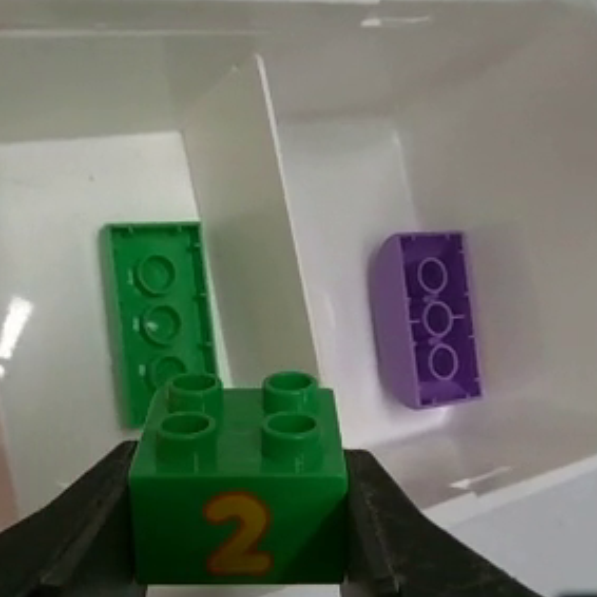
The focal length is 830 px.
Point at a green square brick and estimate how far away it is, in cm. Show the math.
Pixel: (237, 469)
Endpoints: (129, 478), (347, 478)
Size in pixels = 347 - 129 = 218 px
Actual size ≈ 3.1 cm
Depth = focal length · actual size / size in pixels = 830 · 3.1 / 218 = 11.8 cm
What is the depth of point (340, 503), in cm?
12.1
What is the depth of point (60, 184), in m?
0.262
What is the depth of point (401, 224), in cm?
32.6
